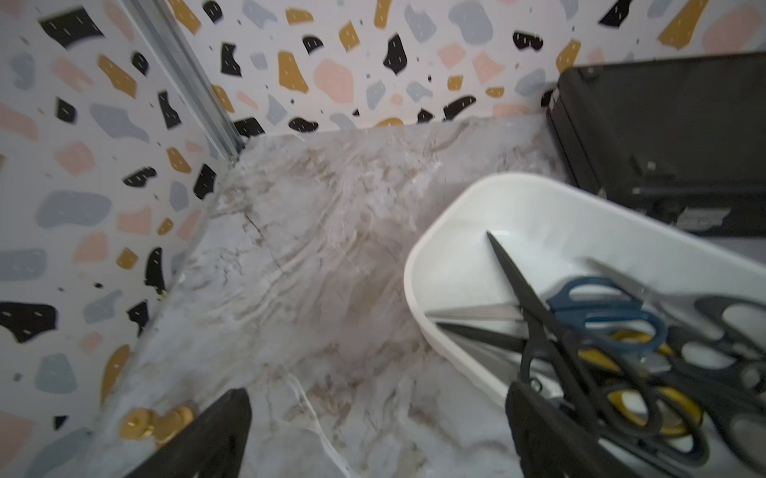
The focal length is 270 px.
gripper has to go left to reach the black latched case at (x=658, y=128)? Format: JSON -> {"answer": false}
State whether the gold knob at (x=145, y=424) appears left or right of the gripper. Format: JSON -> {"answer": "left"}
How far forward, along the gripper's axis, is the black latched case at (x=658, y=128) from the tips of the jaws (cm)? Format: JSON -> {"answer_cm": 19.4}
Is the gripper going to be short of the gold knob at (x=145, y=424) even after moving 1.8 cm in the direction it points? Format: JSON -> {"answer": true}
